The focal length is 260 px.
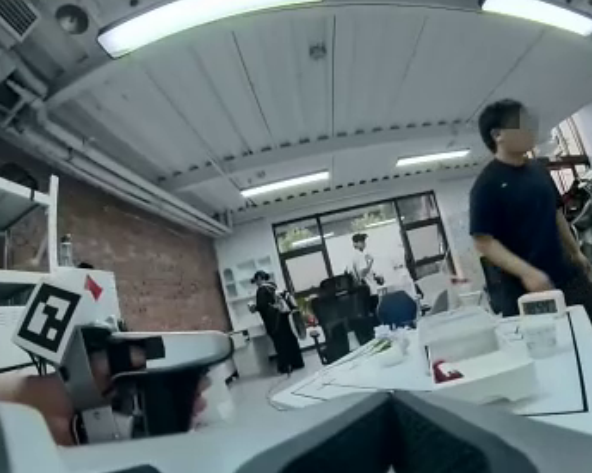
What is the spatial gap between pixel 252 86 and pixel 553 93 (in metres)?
3.732

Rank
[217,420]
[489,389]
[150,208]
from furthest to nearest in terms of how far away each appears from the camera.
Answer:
[150,208], [217,420], [489,389]

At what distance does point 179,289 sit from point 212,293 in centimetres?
93.3

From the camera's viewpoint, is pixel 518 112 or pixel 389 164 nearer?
pixel 518 112

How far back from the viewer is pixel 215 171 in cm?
343.2

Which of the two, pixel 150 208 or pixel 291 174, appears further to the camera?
pixel 291 174

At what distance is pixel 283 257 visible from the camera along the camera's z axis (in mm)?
4723

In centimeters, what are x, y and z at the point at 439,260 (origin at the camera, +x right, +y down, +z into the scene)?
(252.1, 40.7, 413.6)

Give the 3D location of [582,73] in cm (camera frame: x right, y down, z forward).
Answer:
(319.2, -222.7, 165.7)

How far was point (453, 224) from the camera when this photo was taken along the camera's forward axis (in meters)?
4.143

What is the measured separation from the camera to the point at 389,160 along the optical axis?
4097mm

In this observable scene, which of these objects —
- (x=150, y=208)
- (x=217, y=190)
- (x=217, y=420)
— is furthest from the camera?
(x=217, y=190)

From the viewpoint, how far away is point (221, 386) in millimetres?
2855

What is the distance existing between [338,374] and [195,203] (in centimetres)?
420.6

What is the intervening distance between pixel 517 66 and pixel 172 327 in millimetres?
5056

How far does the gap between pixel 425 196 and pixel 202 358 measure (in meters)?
4.874

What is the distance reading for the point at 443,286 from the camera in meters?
2.368

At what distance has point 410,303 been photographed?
96.46 inches

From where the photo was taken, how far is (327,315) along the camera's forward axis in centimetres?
208.1

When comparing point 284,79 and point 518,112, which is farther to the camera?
point 284,79

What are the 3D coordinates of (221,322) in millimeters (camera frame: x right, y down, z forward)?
(-1339, 1440, 4556)

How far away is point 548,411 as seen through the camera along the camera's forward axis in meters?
0.196

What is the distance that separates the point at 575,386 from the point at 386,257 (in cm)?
426.2
